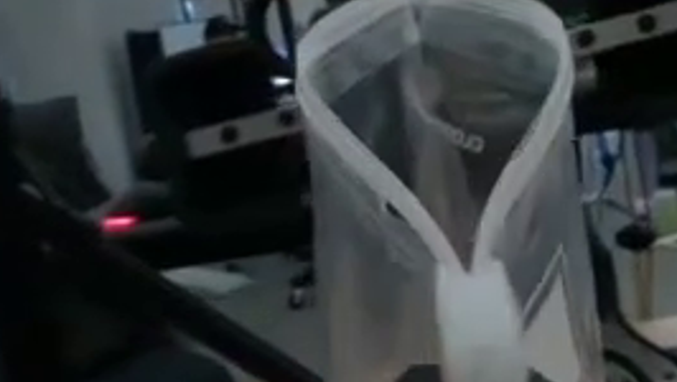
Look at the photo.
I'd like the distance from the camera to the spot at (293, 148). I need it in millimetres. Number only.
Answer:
287
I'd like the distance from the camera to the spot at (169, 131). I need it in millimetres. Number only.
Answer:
285
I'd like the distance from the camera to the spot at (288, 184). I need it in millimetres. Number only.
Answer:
292
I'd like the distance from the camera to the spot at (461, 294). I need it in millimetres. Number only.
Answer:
98
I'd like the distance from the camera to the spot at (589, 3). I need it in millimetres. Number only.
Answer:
276
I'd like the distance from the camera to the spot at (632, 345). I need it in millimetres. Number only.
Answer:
633
